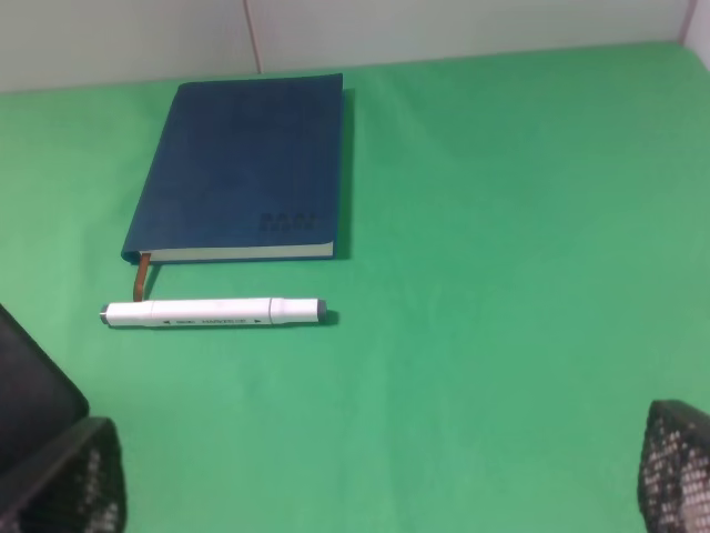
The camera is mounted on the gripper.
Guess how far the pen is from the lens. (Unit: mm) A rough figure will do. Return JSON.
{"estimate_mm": 445}
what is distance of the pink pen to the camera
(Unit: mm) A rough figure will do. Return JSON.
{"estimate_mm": null}
